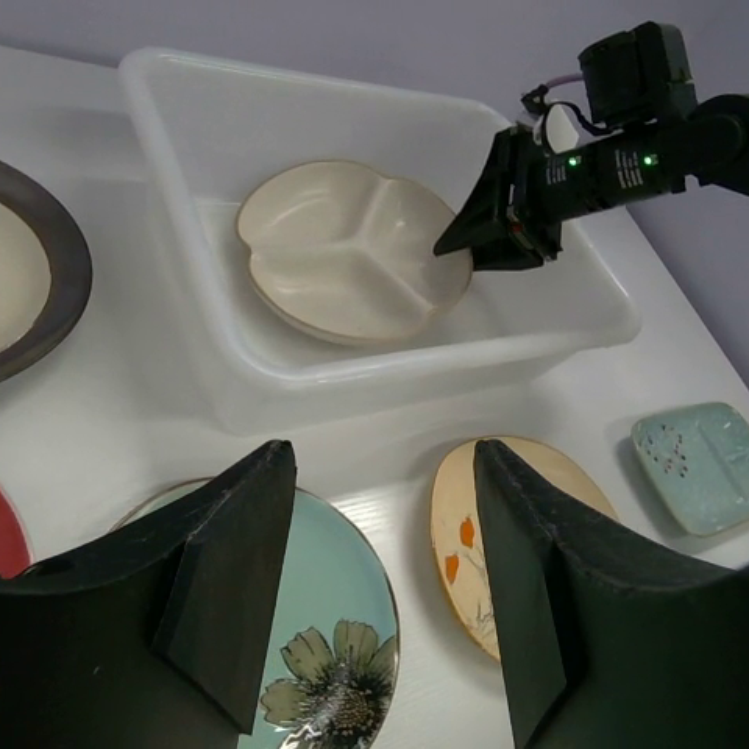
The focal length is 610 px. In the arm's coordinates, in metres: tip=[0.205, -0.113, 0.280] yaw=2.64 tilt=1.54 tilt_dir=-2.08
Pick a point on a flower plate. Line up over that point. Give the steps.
Flower plate: at (337, 624)
Going straight down, the gripper lands at: (191, 675)
Error right in the picture ≈ 0.085 m
Error up in the picture ≈ 0.038 m
Picture right, in the arm's axes = (cos(yaw), sin(yaw)) = (cos(2.64), sin(2.64)) = (-0.877, 0.481)
Picture up, in the arm's axes = (-sin(yaw), cos(yaw)) = (-0.481, -0.877)
Move = error right · picture right + error up · picture up = 0.085 · (-0.877, 0.481) + 0.038 · (-0.481, -0.877) = (-0.093, 0.008) m
New position = tip + move = (0.205, -0.113) + (-0.093, 0.008) = (0.112, -0.105) m
Distance to move = √((-0.093)² + 0.008²) = 0.093 m
Lined up to begin with (within 0.02 m)? 0.093 ≥ 0.02, so no
